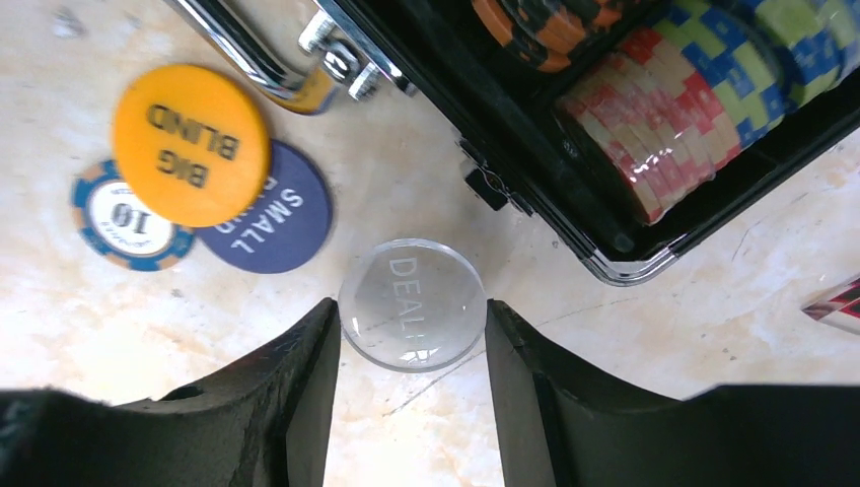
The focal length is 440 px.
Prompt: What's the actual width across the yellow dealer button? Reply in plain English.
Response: Width-wise, the yellow dealer button comes in at 4.9 cm.

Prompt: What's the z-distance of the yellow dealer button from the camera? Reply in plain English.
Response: The yellow dealer button sits 13.1 cm from the camera.

